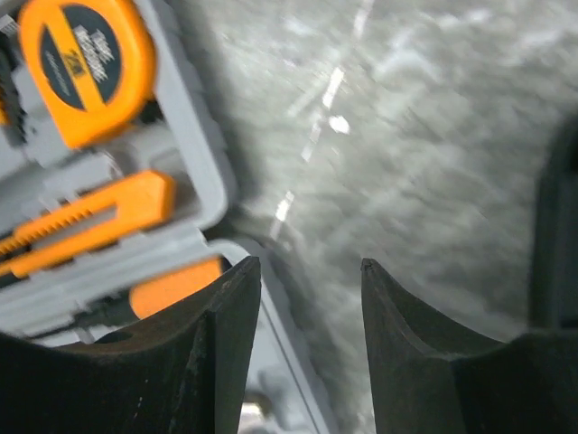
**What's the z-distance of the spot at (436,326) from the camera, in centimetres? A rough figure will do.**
It's roughly 8 cm from the lens.

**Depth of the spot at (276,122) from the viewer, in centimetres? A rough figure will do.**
Maybe 17 cm.

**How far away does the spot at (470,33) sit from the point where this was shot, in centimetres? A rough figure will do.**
About 14 cm from the camera.

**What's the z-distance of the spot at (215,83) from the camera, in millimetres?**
It's 178 mm away.

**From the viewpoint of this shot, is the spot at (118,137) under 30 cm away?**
Yes

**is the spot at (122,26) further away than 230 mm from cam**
No

